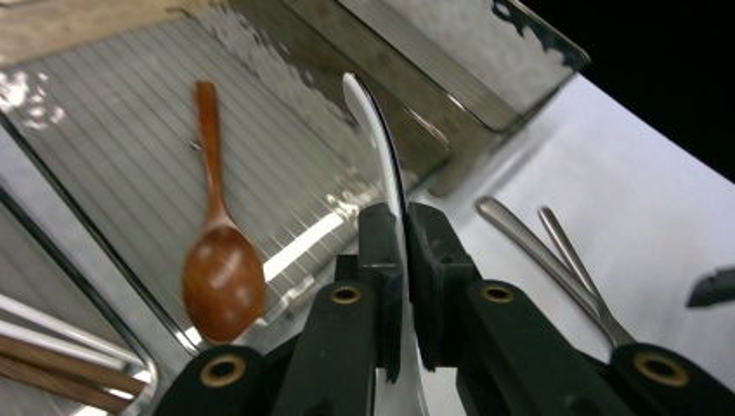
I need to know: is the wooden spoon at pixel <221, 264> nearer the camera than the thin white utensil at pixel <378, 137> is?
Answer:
no
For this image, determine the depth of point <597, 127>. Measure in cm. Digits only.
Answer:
37.5
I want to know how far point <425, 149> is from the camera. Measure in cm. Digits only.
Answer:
21.2
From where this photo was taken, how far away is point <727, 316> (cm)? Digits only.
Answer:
29.4
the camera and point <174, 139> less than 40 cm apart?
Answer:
yes
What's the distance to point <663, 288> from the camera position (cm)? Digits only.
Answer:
29.2
